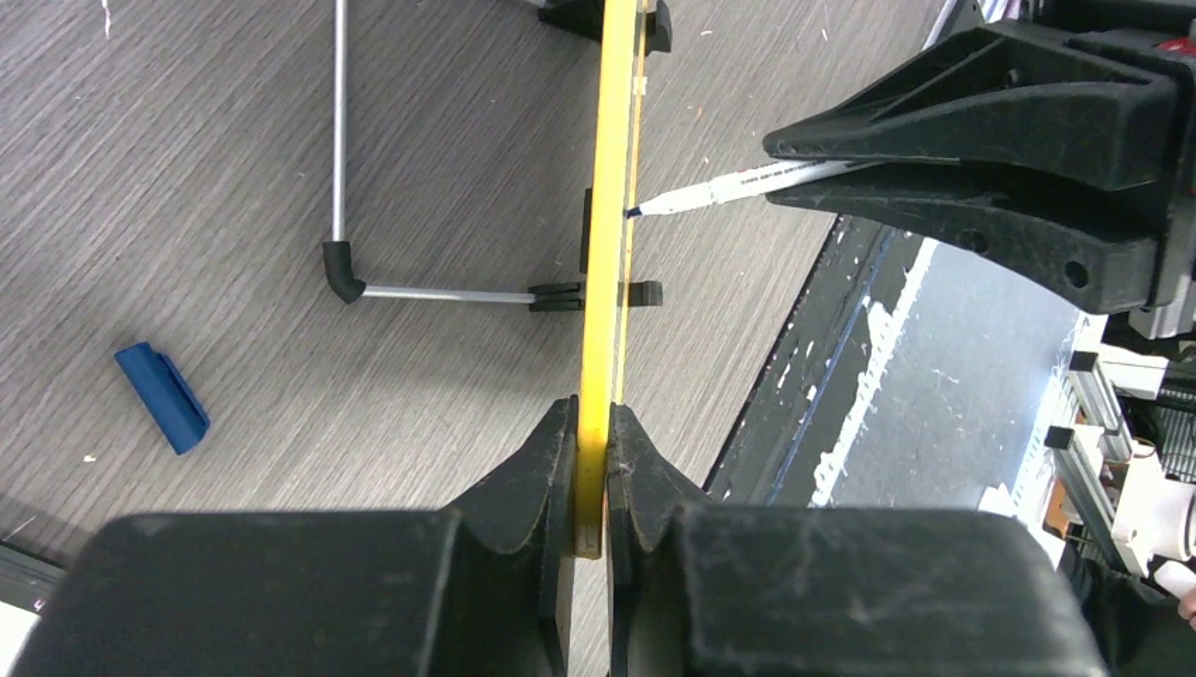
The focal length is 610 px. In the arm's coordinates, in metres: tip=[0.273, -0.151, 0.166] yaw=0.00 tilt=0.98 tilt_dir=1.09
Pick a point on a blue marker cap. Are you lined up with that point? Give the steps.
Blue marker cap: pixel (151, 373)
Going straight down, the gripper lands at: (398, 370)
Error right in the image ≈ -0.091 m
Error up in the image ≈ 0.004 m
Image right, in the arm's axes = (cos(yaw), sin(yaw)) = (cos(0.00), sin(0.00)) = (1.000, 0.000)
Image up, in the arm's axes = (-sin(yaw), cos(yaw)) = (0.000, 1.000)
Move = error right × image right + error up × image up = -0.091 × (1.000, 0.000) + 0.004 × (0.000, 1.000) = (-0.091, 0.004) m
Target = tip + move = (0.273, -0.151) + (-0.091, 0.004) = (0.182, -0.147) m
Distance to move = √((-0.091)² + 0.004²) = 0.091 m
Lined up (within 0.02 m)? 0.091 ≥ 0.02, so no
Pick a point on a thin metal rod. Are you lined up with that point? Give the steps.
Thin metal rod: pixel (380, 292)
Going straight down, the gripper lands at: (398, 370)
Error right in the image ≈ -0.009 m
Error up in the image ≈ 0.034 m
Image right, in the arm's axes = (cos(yaw), sin(yaw)) = (cos(0.00), sin(0.00)) = (1.000, 0.000)
Image up, in the arm's axes = (-sin(yaw), cos(yaw)) = (0.000, 1.000)
Move = error right × image right + error up × image up = -0.009 × (1.000, 0.000) + 0.034 × (0.000, 1.000) = (-0.009, 0.034) m
Target = tip + move = (0.273, -0.151) + (-0.009, 0.034) = (0.264, -0.117) m
Distance to move = √((-0.009)² + 0.034²) = 0.035 m
Lined up (within 0.02 m)? 0.035 ≥ 0.02, so no
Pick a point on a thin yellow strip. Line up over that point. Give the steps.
Thin yellow strip: pixel (600, 353)
Going straight down, the gripper lands at: (398, 370)
Error right in the image ≈ -0.016 m, ignoring height (the point only appears right of the landing spot because of the viewpoint)
Error up in the image ≈ 0.017 m
Image right, in the arm's axes = (cos(yaw), sin(yaw)) = (cos(0.00), sin(0.00)) = (1.000, 0.000)
Image up, in the arm's axes = (-sin(yaw), cos(yaw)) = (0.000, 1.000)
Move = error right × image right + error up × image up = -0.016 × (1.000, 0.000) + 0.017 × (0.000, 1.000) = (-0.016, 0.017) m
Target = tip + move = (0.273, -0.151) + (-0.016, 0.017) = (0.257, -0.134) m
Distance to move = √((-0.016)² + 0.017²) = 0.023 m
Lined up already (within 0.02 m)? 0.023 ≥ 0.02, so no
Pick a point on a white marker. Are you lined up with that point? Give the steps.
White marker: pixel (783, 175)
Going straight down, the gripper lands at: (398, 370)
Error right in the image ≈ 0.098 m
Error up in the image ≈ 0.074 m
Image right, in the arm's axes = (cos(yaw), sin(yaw)) = (cos(0.00), sin(0.00)) = (1.000, 0.000)
Image up, in the arm's axes = (-sin(yaw), cos(yaw)) = (0.000, 1.000)
Move = error right × image right + error up × image up = 0.098 × (1.000, 0.000) + 0.074 × (0.000, 1.000) = (0.098, 0.074) m
Target = tip + move = (0.273, -0.151) + (0.098, 0.074) = (0.371, -0.077) m
Distance to move = √(0.098² + 0.074²) = 0.123 m
Lined up (within 0.02 m)? 0.123 ≥ 0.02, so no
